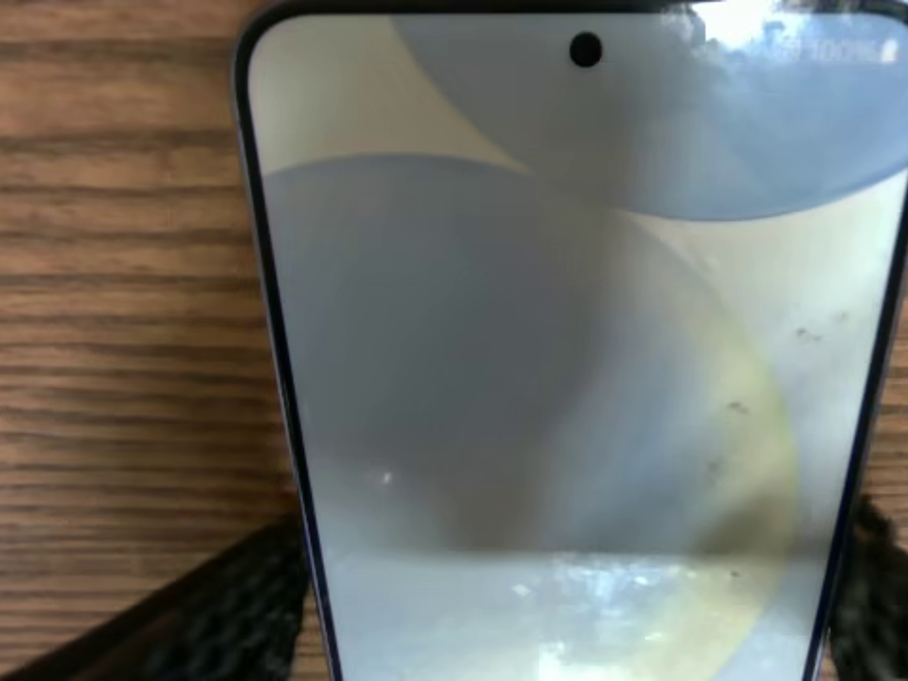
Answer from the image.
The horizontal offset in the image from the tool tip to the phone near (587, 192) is 0.6cm right.
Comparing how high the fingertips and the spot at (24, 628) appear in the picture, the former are higher.
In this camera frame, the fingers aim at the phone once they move up.
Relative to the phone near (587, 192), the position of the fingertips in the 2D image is lower.
